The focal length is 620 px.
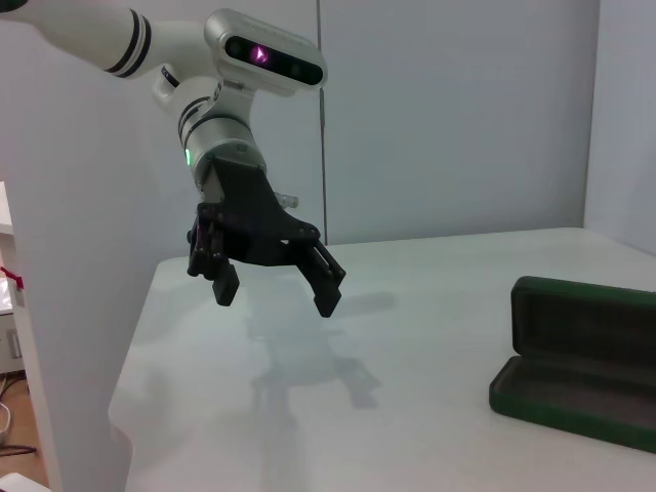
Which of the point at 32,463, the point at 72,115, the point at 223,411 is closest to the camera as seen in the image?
the point at 223,411

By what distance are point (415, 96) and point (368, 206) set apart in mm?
158

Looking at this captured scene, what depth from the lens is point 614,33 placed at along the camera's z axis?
31.57 inches

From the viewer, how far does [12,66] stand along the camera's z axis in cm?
70.6

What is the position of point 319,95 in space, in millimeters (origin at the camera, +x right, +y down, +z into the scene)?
(-20, -192, 785)

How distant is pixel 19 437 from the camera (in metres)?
1.647

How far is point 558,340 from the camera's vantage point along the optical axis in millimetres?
514

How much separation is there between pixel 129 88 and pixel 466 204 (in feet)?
1.553

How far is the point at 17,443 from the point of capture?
63.69 inches

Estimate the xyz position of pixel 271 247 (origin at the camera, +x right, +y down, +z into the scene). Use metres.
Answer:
(-0.043, 0.000, 0.417)

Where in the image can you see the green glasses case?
(578, 360)

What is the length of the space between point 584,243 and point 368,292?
34.0 cm

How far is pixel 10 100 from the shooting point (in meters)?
0.718

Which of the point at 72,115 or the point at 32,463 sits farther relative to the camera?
the point at 32,463

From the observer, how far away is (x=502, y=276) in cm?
72.9

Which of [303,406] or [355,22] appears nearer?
[303,406]

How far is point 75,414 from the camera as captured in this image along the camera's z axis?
0.856 metres

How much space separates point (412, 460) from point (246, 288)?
336mm
